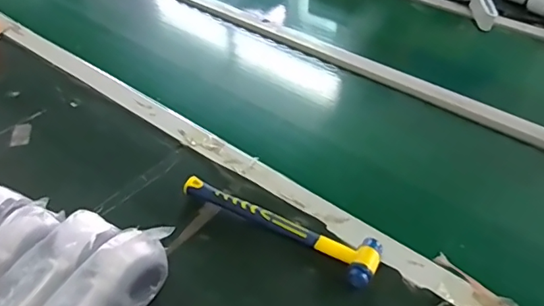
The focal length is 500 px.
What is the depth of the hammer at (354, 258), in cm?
59.7
